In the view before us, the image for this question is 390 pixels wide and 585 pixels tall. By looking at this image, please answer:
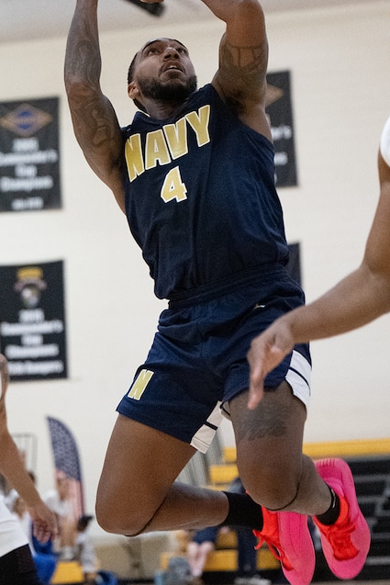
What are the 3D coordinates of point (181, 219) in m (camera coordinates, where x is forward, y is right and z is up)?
(4.38, -0.05, 0.25)

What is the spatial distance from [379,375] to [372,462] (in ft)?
3.79

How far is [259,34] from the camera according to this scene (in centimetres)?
435

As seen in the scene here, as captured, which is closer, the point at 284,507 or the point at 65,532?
the point at 284,507

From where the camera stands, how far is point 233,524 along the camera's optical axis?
15.9 feet

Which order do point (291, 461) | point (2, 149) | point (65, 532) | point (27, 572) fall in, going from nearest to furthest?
point (291, 461) < point (27, 572) < point (65, 532) < point (2, 149)

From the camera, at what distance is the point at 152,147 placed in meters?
4.59

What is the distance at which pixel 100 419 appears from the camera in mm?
17324

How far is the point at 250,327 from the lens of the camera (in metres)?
4.23

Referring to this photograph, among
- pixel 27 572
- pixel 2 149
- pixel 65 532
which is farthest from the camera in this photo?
pixel 2 149

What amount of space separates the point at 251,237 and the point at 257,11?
0.76 metres

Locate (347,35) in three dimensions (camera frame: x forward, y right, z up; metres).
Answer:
(16.97, 2.02, 3.41)

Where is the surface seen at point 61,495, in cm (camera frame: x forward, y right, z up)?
(1565, -164, -250)

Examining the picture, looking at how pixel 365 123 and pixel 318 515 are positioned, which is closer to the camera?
pixel 318 515

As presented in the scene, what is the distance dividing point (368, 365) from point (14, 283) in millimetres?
5029

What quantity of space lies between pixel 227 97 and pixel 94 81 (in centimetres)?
51

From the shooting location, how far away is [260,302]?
4.31 m

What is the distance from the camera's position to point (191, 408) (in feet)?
14.4

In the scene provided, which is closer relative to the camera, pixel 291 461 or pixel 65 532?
pixel 291 461

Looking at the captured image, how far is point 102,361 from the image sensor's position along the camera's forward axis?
17422mm

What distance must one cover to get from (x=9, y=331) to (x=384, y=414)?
524cm

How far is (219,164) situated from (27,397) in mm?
13539

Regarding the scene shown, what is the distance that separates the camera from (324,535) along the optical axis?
475cm
